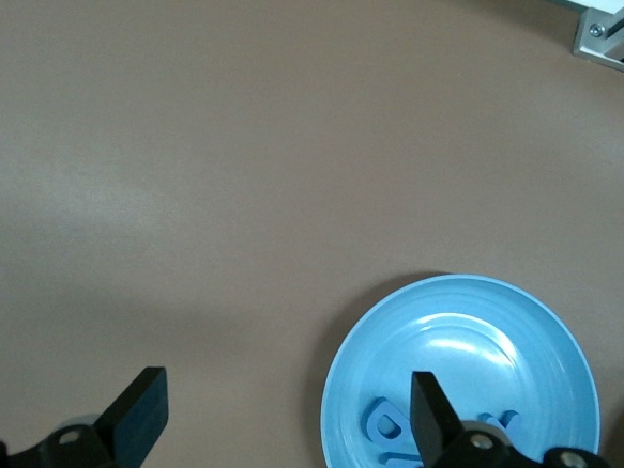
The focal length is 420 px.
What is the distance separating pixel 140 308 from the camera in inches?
11.98

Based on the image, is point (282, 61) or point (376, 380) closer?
point (376, 380)

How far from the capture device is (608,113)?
34.0cm

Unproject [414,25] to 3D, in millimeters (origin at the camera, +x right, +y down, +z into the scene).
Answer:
(84, -172, 338)

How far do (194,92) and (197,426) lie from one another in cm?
25.1

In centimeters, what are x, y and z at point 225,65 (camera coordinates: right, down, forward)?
(-6.8, -13.3, 32.6)

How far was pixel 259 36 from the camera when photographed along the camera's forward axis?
330 mm

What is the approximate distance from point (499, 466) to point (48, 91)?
367mm

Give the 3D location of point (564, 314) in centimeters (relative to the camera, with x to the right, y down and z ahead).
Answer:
(19.9, 6.4, 32.2)

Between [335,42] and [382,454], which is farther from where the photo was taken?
[335,42]

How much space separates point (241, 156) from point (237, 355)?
150 mm

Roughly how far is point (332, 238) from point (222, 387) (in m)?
0.14

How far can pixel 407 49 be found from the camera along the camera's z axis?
13.21 inches

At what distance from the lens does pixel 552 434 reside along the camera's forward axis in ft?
0.99

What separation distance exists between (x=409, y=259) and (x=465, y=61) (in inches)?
6.70

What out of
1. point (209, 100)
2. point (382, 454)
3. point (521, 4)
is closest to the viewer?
point (382, 454)

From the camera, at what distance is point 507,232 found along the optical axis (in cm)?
32.6

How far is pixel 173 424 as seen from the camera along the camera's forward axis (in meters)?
0.30

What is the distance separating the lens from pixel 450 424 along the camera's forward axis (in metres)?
0.11

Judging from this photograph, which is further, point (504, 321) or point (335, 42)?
point (335, 42)

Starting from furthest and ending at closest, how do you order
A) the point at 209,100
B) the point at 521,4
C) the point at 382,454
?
the point at 521,4 > the point at 209,100 > the point at 382,454

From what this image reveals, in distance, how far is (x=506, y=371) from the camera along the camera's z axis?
12.17 inches

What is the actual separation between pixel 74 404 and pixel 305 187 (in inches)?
9.03
